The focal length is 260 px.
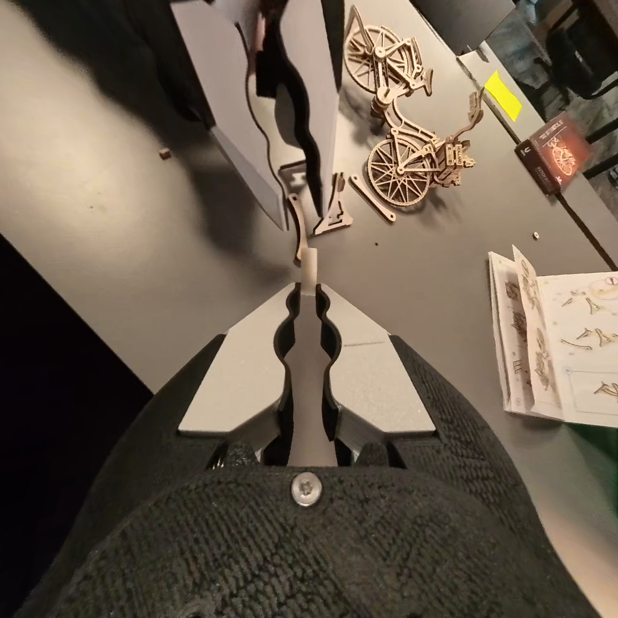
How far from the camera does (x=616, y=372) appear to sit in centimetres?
25.7

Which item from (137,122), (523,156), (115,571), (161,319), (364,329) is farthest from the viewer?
(523,156)

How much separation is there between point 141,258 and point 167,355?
0.188 feet

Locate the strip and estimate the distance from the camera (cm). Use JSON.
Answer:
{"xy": [301, 225], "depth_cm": 19.4}

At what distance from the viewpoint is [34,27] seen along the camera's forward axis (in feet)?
0.515

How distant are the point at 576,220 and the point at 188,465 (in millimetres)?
634

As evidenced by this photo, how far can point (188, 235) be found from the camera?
0.529 ft

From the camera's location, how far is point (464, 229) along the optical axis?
287mm

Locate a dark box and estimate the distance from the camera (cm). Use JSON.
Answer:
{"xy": [551, 154], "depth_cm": 40.8}

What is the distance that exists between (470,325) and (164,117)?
0.299 m

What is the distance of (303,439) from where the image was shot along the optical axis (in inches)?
6.13

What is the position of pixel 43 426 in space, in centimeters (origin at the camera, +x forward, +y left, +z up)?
(13.2, 13.5, -6.0)

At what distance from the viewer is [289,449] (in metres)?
0.151

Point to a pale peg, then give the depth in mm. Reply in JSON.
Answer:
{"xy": [307, 267], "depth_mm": 147}

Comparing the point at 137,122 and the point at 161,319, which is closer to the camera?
the point at 161,319

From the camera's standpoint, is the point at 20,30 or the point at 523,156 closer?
the point at 20,30

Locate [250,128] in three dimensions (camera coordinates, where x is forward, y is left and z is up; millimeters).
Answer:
(130, 29, 91)

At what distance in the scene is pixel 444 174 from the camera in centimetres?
25.3

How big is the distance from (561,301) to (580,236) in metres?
0.217

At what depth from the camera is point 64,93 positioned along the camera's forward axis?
154 millimetres
